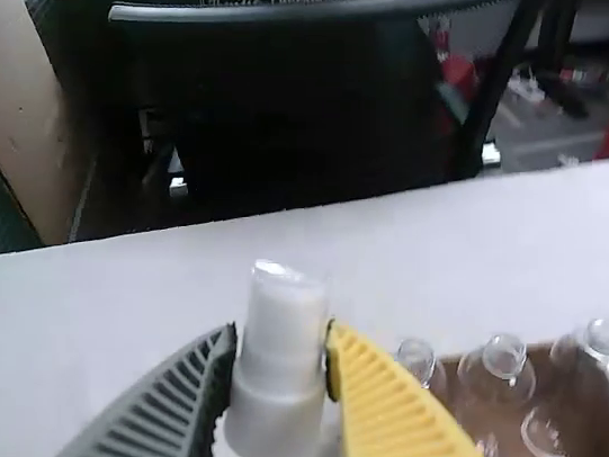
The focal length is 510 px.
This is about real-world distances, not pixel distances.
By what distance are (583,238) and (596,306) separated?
0.209 feet

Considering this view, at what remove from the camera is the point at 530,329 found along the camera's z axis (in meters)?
0.380

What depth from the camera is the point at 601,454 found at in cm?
31.4

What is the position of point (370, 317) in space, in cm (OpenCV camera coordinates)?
(5.0, 6.8, 39.2)

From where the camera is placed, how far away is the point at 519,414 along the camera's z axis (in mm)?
338

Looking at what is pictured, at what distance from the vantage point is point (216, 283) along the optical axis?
40.7 cm

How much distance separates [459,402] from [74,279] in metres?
0.300

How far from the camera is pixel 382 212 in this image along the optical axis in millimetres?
453

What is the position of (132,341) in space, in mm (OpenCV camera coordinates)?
(-128, 84, 374)

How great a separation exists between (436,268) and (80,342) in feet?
0.920

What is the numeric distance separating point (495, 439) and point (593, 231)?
20.4cm

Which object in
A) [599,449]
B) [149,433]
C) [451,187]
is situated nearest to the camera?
[149,433]

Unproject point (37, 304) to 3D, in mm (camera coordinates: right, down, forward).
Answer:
(-206, 59, 387)

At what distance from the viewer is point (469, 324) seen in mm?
384

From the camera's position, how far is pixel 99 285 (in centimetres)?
40.0

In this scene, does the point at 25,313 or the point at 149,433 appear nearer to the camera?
the point at 149,433

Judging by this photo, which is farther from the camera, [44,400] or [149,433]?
[44,400]

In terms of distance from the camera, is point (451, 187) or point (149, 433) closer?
point (149, 433)

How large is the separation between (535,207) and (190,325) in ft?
0.998

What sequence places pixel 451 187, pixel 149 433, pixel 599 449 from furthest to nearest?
pixel 451 187 > pixel 599 449 > pixel 149 433

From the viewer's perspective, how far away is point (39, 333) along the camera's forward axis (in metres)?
0.377

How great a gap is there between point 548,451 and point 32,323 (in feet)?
1.199

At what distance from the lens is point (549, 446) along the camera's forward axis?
0.327 meters
